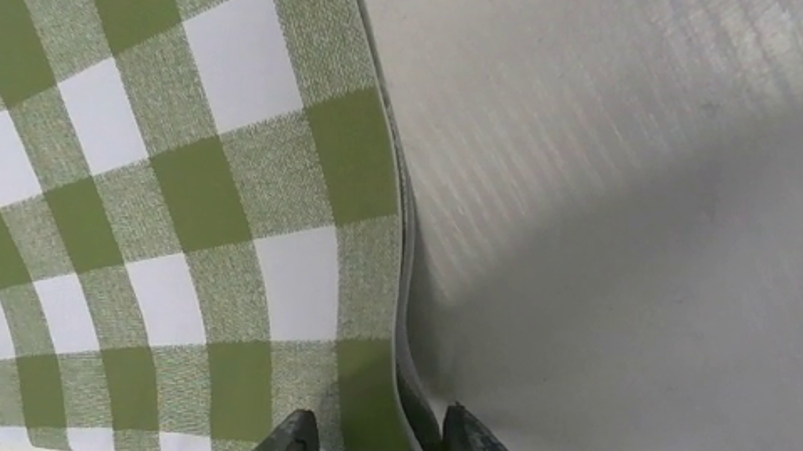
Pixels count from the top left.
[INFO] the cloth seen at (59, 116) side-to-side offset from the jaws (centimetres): left 8.3
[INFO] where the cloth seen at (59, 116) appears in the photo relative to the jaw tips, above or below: above
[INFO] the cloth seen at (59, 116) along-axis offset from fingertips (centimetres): 7.7
